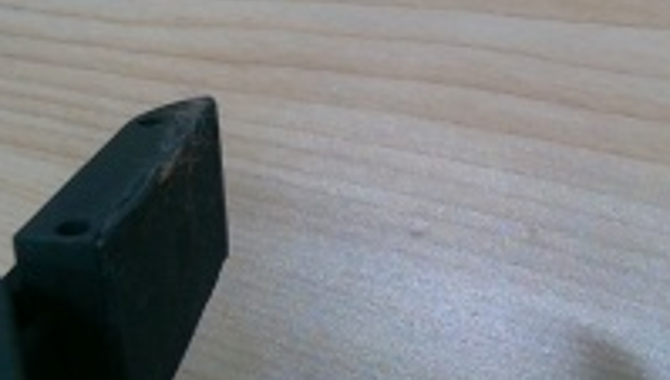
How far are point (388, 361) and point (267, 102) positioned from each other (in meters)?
0.056

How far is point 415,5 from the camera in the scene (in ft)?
0.517

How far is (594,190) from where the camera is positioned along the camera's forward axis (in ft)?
0.429

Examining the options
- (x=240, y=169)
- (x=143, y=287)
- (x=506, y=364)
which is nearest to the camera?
(x=143, y=287)

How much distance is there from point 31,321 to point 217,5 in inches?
4.10

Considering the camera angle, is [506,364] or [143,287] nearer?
[143,287]

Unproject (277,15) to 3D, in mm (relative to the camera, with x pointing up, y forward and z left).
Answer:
(38, 158, 12)

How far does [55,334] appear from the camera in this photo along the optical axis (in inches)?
2.76

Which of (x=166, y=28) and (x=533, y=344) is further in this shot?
(x=166, y=28)

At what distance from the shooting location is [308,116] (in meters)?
0.143

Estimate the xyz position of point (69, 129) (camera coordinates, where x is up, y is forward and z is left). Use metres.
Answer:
(0.012, 0.143, 0.050)

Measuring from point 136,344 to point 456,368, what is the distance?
5.8 centimetres

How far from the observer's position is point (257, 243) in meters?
0.128

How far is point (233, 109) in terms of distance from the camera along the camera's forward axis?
0.144 m

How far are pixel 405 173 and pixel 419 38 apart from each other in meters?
0.034

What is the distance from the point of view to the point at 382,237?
0.420 ft

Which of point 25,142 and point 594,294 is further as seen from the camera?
point 25,142

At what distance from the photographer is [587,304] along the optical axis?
0.392ft

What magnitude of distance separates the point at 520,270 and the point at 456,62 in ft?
0.156

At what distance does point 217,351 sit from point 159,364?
41 millimetres

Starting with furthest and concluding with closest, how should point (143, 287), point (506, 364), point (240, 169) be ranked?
point (240, 169) > point (506, 364) > point (143, 287)

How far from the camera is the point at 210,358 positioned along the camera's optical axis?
4.66 inches

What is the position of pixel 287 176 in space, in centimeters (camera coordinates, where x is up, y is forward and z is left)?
(0.3, 13.6, 0.8)
